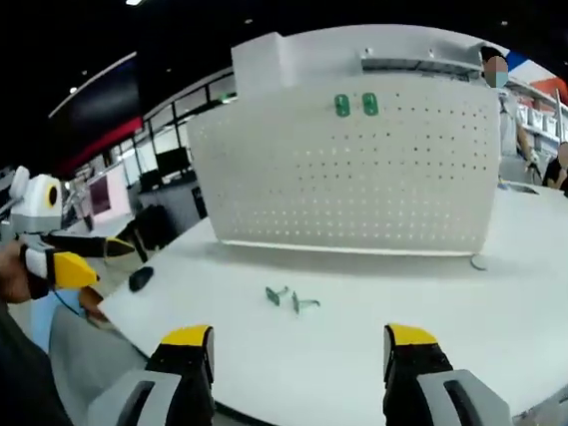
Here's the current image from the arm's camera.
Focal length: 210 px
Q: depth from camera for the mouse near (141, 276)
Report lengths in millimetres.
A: About 466 mm
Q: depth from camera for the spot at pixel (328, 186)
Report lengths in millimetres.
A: About 417 mm
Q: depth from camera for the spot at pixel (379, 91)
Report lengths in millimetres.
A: About 303 mm
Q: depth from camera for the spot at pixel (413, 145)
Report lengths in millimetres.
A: About 318 mm
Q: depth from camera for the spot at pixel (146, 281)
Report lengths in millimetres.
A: About 470 mm
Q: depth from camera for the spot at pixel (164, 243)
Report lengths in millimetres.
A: About 2523 mm
